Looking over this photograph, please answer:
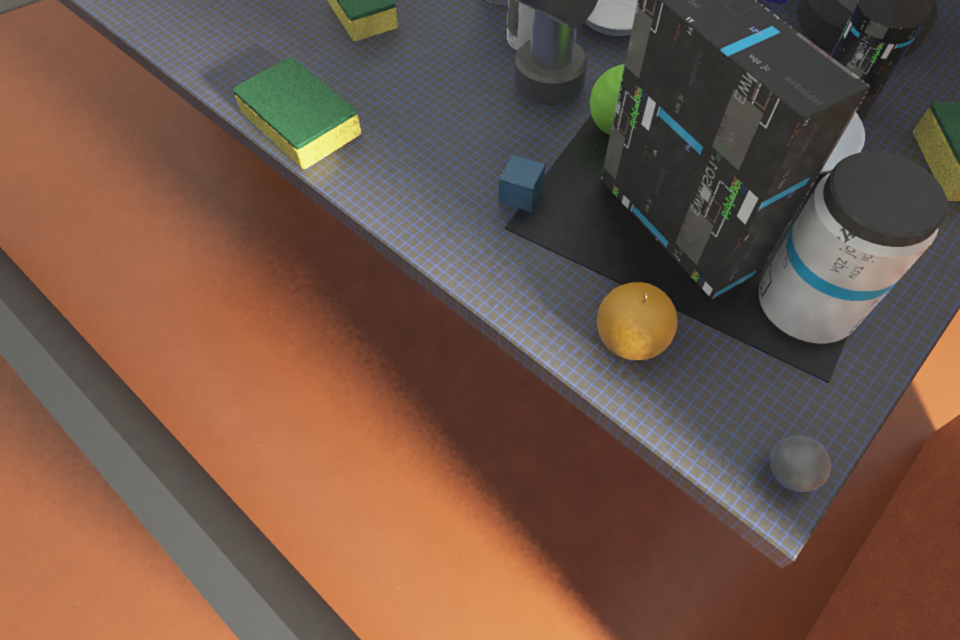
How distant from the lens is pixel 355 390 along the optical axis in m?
1.389

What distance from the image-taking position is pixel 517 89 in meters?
0.746

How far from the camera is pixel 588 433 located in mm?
1339

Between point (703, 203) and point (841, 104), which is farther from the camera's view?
point (703, 203)

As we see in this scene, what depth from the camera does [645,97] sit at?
560 millimetres

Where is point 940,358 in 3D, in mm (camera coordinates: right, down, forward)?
(942, 79, 1419)

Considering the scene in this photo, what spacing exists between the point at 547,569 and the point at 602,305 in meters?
0.788

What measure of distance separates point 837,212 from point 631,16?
440 mm

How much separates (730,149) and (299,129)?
40.3cm

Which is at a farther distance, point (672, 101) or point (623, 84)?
point (623, 84)

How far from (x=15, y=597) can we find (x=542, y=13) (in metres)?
1.265

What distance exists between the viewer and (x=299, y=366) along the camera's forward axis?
141.8 cm

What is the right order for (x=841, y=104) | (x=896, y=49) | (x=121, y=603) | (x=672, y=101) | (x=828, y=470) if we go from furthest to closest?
(x=121, y=603), (x=896, y=49), (x=672, y=101), (x=828, y=470), (x=841, y=104)

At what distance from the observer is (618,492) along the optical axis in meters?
1.278

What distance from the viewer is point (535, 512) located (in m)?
1.259

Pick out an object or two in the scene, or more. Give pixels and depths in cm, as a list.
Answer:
- jar (851,245): 48.0 cm
- ball (800,463): 49.1 cm

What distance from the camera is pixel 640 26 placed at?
20.72 inches

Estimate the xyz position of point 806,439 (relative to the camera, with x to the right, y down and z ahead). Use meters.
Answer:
(0.237, 0.087, 0.502)
